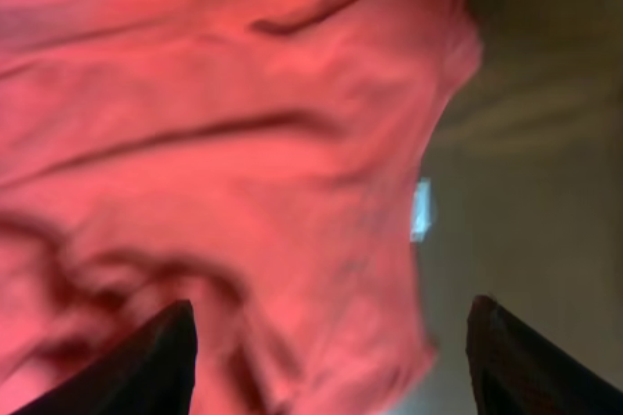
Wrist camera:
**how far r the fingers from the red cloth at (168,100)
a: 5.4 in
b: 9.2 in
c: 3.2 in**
b

